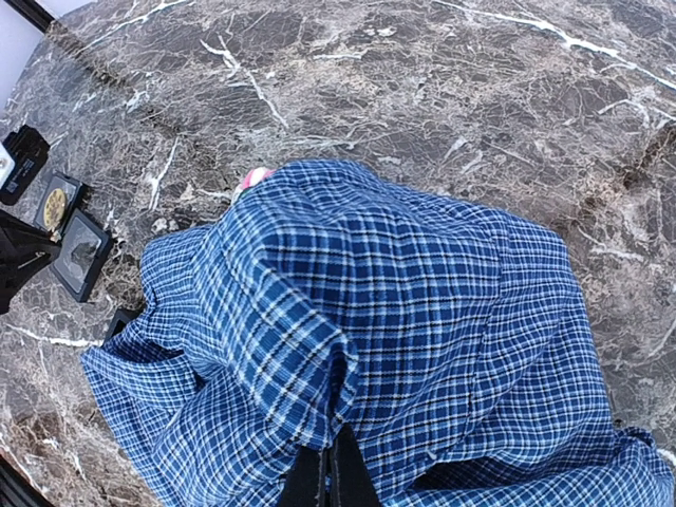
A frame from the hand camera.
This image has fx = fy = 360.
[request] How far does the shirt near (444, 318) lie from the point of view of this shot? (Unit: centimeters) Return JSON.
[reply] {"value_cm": 10.6}
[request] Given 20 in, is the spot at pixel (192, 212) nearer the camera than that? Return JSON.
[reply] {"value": true}
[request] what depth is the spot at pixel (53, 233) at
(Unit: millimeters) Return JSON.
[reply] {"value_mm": 302}
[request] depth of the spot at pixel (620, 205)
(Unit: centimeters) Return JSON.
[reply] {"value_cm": 20.4}
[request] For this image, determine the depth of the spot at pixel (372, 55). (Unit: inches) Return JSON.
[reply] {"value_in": 10.7}
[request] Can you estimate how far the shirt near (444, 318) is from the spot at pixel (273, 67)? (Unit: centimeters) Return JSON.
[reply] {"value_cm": 27.6}
